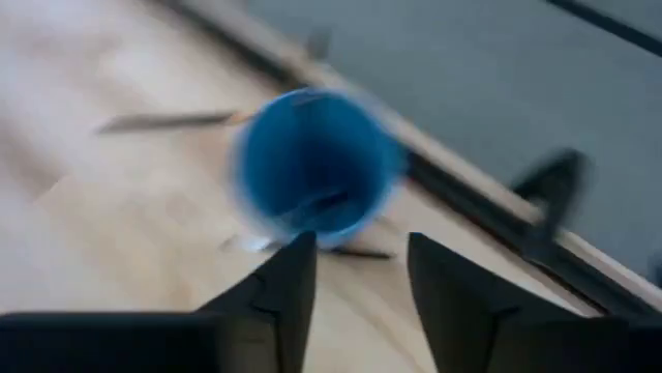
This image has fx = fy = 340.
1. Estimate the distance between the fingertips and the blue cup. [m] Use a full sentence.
Distance from the claw tips to the blue cup is estimated at 0.138 metres.
